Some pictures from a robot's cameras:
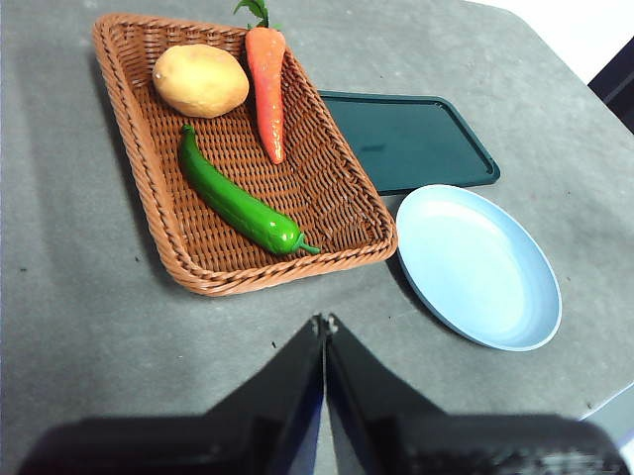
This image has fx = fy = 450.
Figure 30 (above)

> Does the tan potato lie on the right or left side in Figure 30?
left
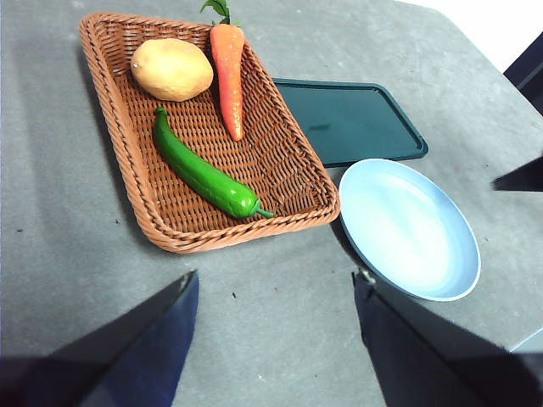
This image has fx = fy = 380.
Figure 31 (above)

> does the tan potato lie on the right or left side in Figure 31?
left
